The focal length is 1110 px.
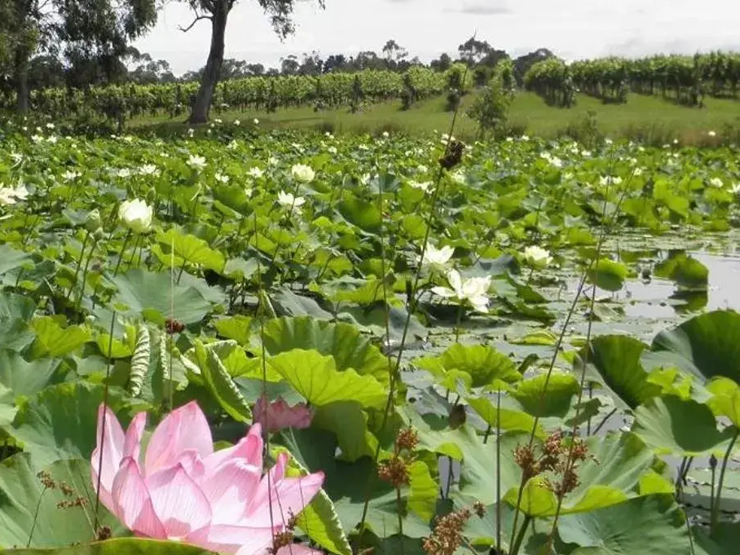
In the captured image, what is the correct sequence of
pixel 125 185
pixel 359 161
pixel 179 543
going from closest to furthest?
pixel 179 543, pixel 125 185, pixel 359 161

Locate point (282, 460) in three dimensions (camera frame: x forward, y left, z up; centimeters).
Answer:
(81, 6, -13)

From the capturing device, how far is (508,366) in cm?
217

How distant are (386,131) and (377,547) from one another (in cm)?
1856

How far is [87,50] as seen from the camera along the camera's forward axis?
2245 cm

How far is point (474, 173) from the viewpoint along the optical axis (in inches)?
340

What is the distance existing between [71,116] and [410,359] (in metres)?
17.9

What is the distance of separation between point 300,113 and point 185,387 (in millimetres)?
41798

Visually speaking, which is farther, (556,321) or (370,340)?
(556,321)

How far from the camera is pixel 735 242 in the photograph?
22.4ft

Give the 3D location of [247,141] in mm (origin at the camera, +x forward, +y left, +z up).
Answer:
(14224, 1585, 1757)

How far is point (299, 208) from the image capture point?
4.59m

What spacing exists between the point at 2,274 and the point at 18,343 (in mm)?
645

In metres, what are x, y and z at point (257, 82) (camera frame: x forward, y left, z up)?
(49.11, 5.00, 8.70)

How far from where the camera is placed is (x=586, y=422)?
2.50m

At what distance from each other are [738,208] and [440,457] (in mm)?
6860

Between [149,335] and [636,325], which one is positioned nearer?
[149,335]

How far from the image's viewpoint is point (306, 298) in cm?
306

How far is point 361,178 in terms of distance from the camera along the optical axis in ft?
25.1

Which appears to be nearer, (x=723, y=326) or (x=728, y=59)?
(x=723, y=326)

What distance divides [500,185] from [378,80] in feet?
135

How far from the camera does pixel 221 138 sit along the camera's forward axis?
14.6m

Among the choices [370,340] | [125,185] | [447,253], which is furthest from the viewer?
[125,185]
